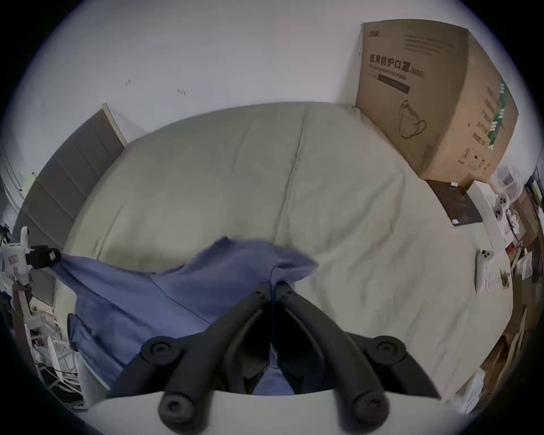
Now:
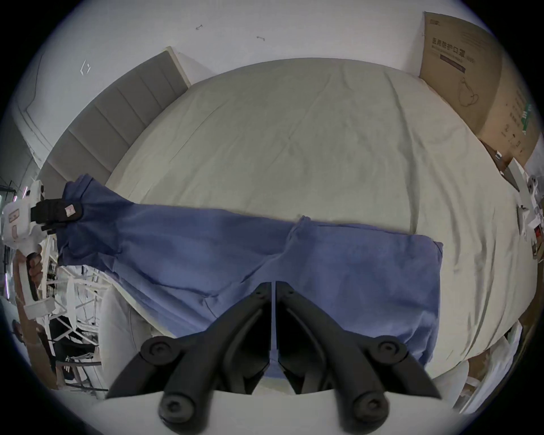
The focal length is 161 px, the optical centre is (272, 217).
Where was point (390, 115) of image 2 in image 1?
[267, 215]
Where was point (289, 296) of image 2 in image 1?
on the gripper
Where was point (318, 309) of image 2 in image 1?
on the gripper
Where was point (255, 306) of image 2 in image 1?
on the gripper
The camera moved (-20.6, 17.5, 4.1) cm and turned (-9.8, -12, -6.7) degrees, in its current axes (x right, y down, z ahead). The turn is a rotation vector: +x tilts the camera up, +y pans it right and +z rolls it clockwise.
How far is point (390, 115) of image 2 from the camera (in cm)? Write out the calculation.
Same point in image 1: (267, 215)
Lens distortion: too large to triangulate
Estimated depth ≈ 24.2 cm
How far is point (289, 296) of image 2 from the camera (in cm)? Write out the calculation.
Same point in image 1: it moves with the camera, so can't triangulate
Estimated depth ≈ 8.5 cm
